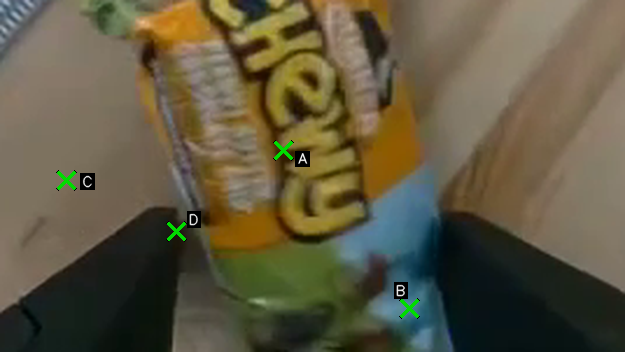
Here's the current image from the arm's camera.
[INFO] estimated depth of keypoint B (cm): 10
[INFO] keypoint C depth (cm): 11
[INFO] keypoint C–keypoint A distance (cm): 4
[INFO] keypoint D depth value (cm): 10
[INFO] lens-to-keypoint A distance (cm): 9
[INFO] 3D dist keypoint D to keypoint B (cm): 3
